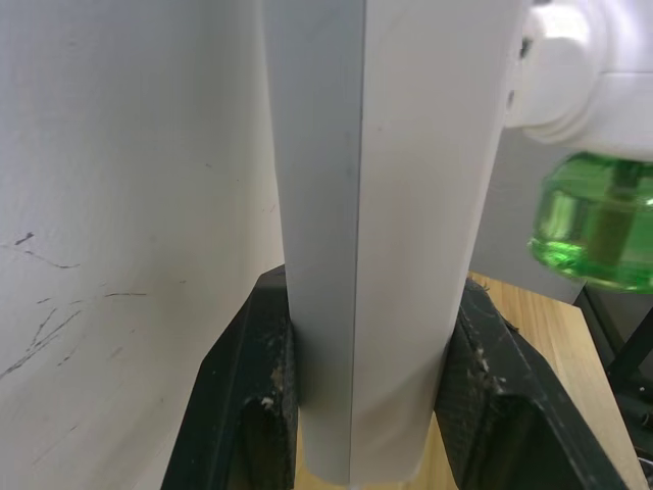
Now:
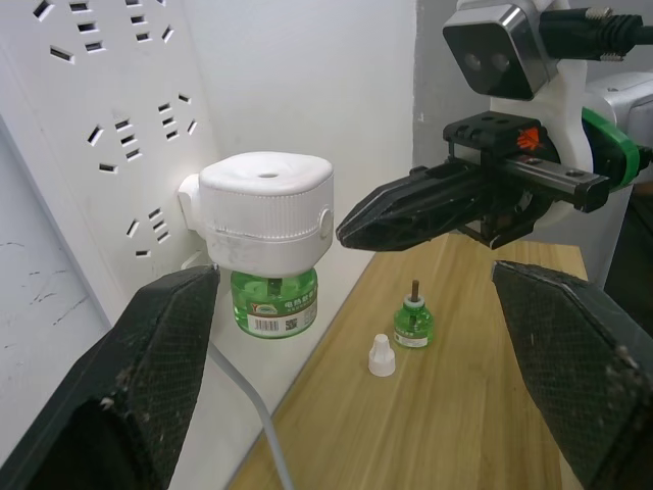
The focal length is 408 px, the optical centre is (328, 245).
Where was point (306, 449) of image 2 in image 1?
out of view
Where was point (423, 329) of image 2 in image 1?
hidden
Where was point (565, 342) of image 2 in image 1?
on the gripper
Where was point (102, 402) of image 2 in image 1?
on the gripper
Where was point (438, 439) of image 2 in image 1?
out of view
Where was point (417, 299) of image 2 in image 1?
hidden
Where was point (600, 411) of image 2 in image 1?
on the gripper
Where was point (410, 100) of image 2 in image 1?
hidden
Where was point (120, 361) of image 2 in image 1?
on the gripper
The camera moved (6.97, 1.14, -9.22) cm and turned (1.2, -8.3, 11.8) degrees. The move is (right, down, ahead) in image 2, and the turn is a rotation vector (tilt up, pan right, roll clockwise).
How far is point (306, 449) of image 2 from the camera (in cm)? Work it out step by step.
In image 1: out of view, so can't triangulate
Depth by eye ≈ 32.8 cm
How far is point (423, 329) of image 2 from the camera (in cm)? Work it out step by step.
In image 1: hidden, so can't triangulate
Depth by eye ≈ 42.0 cm
